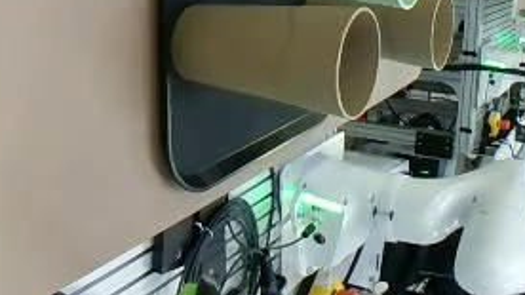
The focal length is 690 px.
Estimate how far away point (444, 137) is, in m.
2.702
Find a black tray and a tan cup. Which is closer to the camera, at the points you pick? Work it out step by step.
Black tray: pixel (217, 130), depth ≈ 64.1 cm
Tan cup: pixel (311, 58), depth ≈ 49.8 cm
Depths: 49.8 < 64.1
Closer to the camera: tan cup
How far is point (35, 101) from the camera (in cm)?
42.6
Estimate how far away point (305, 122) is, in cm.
80.8
